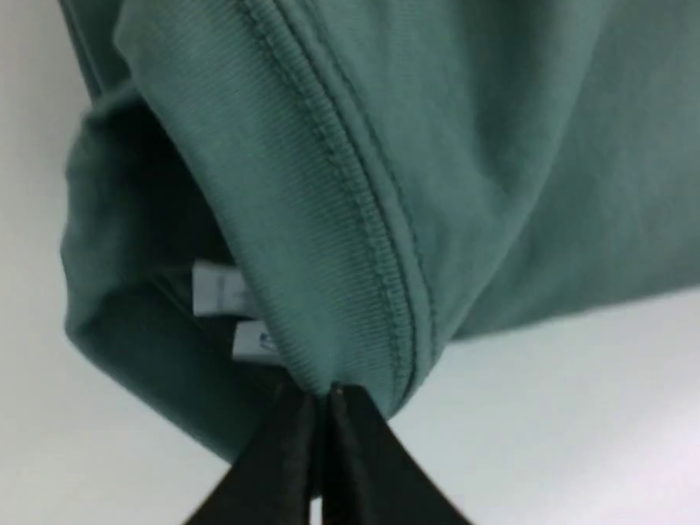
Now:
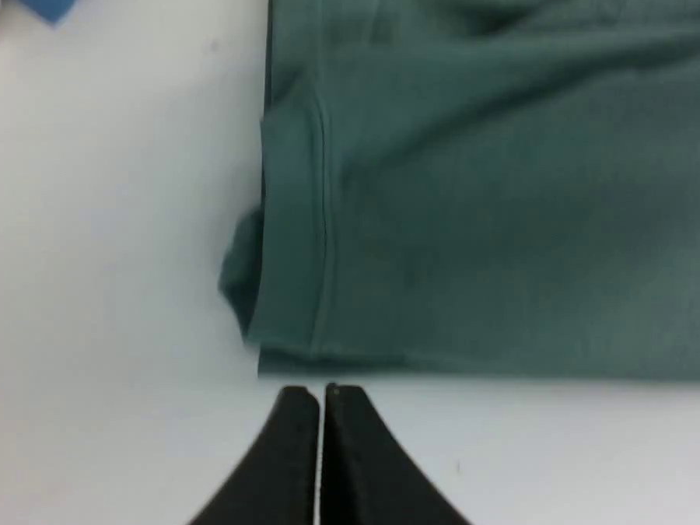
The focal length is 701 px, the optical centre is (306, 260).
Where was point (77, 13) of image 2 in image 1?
out of view
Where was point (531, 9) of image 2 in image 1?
out of view
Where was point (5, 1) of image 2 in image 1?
out of view
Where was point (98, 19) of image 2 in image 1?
out of view
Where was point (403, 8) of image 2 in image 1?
out of view
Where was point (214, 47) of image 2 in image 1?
out of view
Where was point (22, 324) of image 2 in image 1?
out of view
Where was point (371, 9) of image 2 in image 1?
out of view
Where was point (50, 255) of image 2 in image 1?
out of view
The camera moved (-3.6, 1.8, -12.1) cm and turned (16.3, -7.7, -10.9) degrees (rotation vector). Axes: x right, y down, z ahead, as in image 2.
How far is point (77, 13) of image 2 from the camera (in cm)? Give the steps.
Match in image 1: out of view, so can't triangulate
Depth ≈ 30.4 cm
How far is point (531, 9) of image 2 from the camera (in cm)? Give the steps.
Match in image 1: out of view, so can't triangulate
Depth ≈ 28.7 cm
